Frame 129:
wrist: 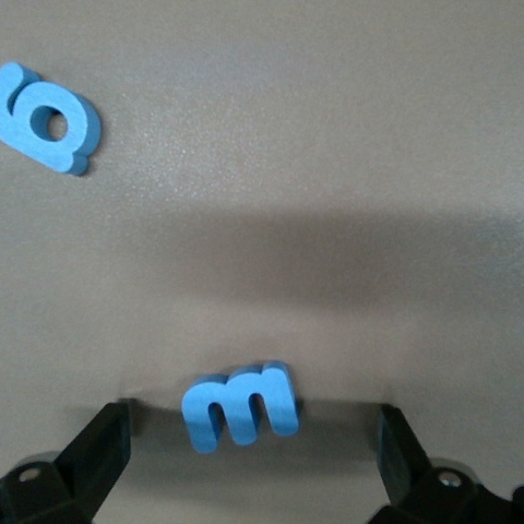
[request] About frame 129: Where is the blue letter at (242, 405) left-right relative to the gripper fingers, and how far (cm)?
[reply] 0.2 centimetres to the left
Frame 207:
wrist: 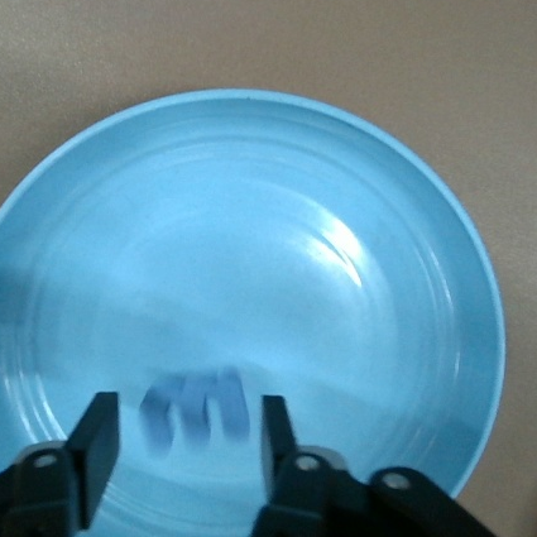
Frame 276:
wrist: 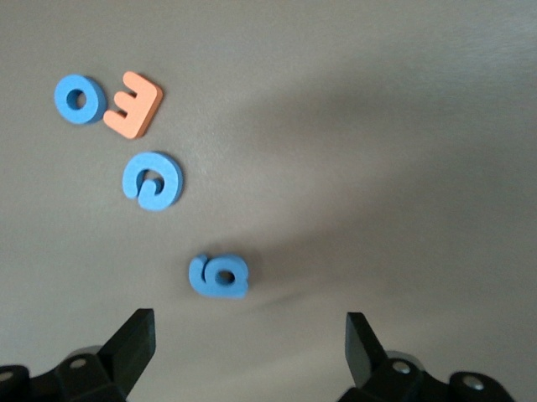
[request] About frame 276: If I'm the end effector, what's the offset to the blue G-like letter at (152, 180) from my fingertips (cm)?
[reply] 5.2 centimetres to the left, then 7.4 centimetres up, then 1.1 centimetres forward
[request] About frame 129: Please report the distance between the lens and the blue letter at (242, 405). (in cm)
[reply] approximately 13.8 centimetres
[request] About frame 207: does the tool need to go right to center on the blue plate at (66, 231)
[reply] nope
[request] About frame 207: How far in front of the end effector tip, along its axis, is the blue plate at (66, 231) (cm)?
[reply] approximately 1.7 centimetres
